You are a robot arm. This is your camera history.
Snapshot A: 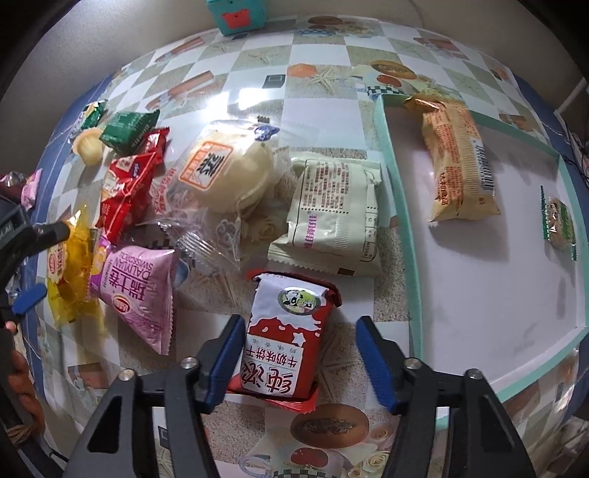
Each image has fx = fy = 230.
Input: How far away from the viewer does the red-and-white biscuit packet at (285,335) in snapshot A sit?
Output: Approx. 10.9 centimeters
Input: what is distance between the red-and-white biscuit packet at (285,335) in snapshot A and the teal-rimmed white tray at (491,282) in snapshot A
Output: Approx. 15.5 centimeters
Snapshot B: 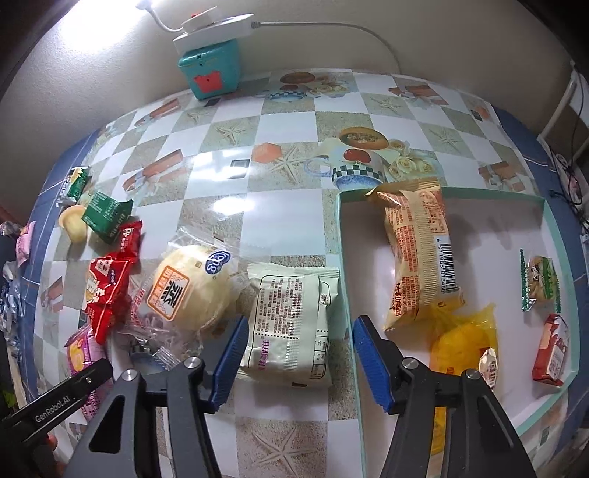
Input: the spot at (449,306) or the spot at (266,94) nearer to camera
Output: The spot at (449,306)
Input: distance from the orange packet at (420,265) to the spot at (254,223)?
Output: Approx. 12.8 centimeters
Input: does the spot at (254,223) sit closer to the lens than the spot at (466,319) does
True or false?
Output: False
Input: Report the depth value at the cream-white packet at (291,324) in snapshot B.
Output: Approx. 13.5 centimeters
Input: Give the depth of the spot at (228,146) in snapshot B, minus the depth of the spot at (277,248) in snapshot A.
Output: 9.1 centimeters
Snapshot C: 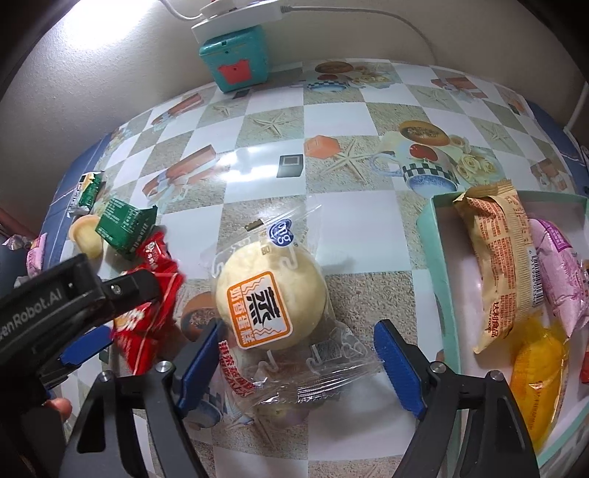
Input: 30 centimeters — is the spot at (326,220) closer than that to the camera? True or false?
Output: True
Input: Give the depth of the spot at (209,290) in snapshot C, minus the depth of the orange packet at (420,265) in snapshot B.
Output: 2.5 centimeters
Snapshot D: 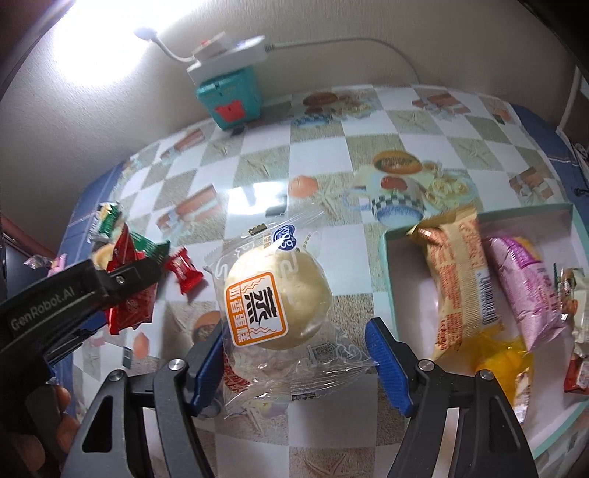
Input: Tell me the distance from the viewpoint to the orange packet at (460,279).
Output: Approx. 11.4 centimeters
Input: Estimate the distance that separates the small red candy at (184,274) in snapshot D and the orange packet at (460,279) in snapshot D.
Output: Approx. 22.3 centimeters
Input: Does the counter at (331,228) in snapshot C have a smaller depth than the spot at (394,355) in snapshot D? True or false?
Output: False
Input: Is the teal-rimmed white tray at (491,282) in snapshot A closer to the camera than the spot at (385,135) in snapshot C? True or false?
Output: True
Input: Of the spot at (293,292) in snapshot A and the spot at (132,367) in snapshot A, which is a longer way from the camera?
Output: The spot at (132,367) in snapshot A
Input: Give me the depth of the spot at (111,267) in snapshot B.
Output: Approx. 13.8 centimeters
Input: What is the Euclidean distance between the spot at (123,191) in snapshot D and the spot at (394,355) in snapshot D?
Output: Approx. 47.2 centimeters
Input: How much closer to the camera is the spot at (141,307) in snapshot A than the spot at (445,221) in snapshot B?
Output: 2.1 centimeters
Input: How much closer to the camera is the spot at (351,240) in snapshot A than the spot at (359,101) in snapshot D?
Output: 14.3 centimeters
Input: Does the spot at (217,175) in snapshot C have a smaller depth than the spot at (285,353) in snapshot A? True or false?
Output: False
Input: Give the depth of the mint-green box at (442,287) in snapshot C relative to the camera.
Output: Approx. 10.4 centimeters
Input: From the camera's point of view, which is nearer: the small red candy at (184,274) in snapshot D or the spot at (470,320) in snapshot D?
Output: The spot at (470,320) in snapshot D
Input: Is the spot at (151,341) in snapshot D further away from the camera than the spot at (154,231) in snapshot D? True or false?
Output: False
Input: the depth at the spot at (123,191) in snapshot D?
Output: Approx. 32.1 centimeters
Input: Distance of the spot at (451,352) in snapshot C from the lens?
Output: Approx. 9.2 centimeters
